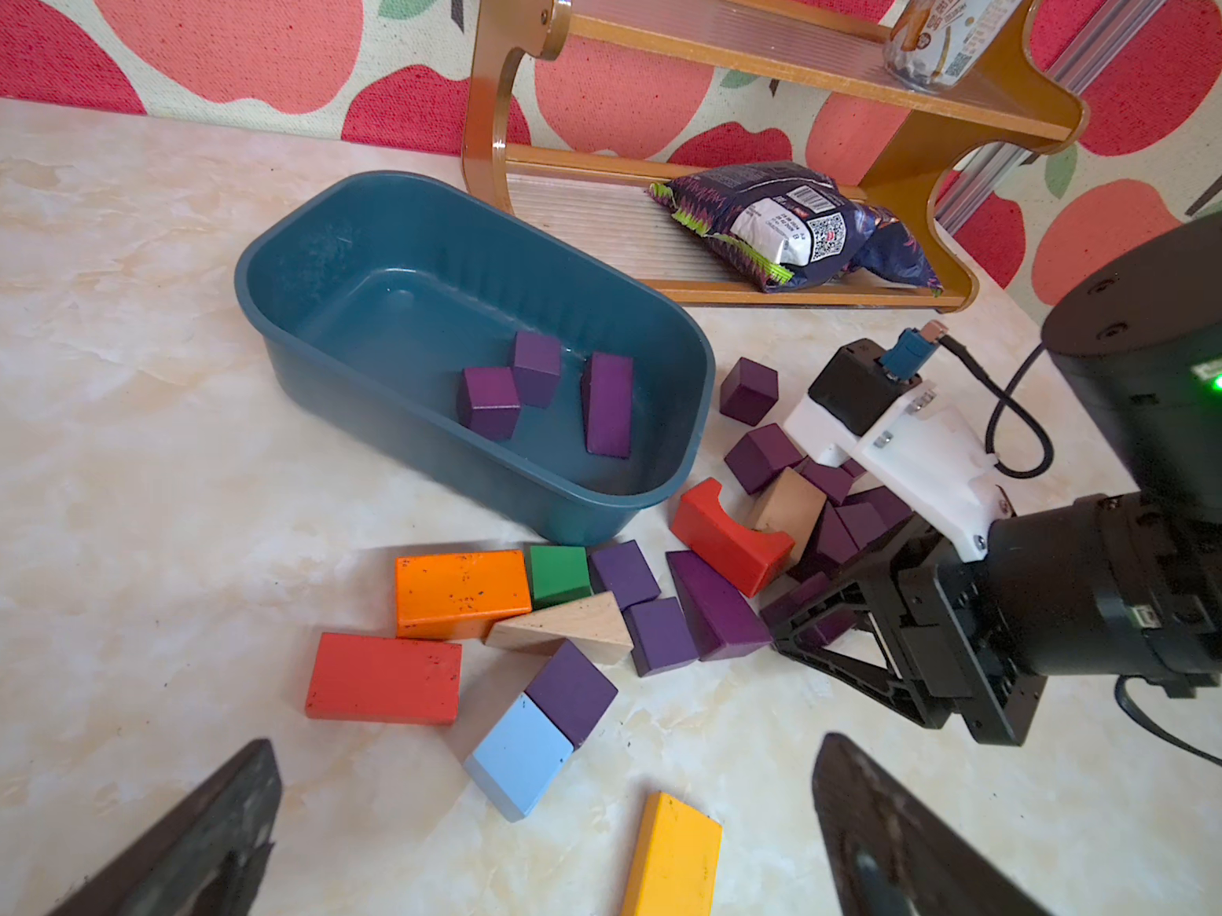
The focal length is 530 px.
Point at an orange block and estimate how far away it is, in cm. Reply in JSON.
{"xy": [459, 593], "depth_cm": 23.1}
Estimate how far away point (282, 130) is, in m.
0.466
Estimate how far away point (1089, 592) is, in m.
0.172
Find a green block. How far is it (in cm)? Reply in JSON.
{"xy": [559, 573], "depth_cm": 26.6}
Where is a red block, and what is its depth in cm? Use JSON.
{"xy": [383, 679], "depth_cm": 21.8}
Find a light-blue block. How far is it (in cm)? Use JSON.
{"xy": [521, 764], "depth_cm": 20.1}
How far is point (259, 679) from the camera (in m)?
0.220
